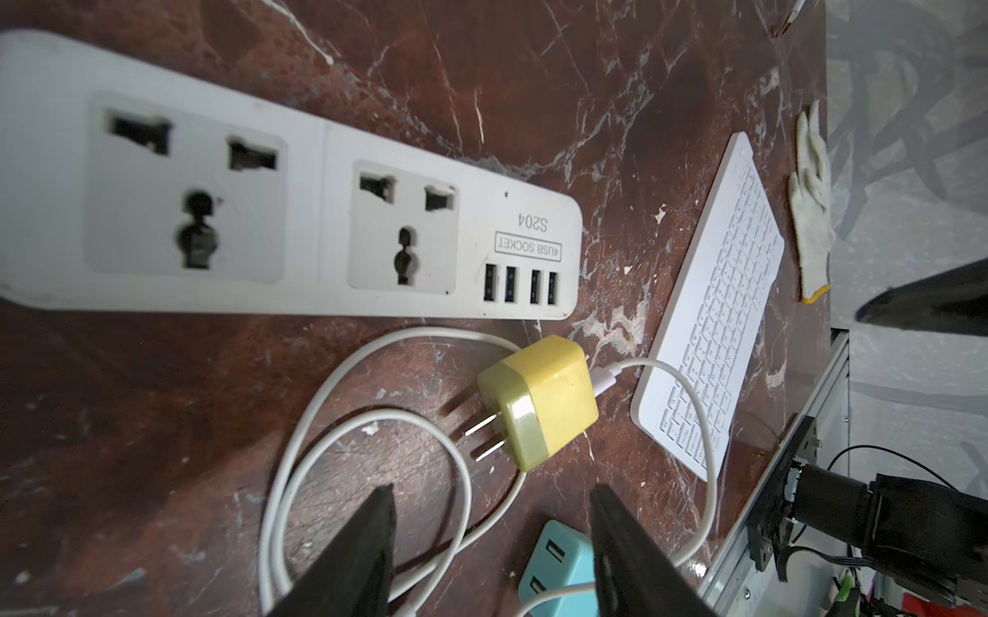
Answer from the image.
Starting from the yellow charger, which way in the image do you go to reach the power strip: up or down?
up

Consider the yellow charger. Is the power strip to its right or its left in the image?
left

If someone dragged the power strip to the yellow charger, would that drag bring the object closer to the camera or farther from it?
farther

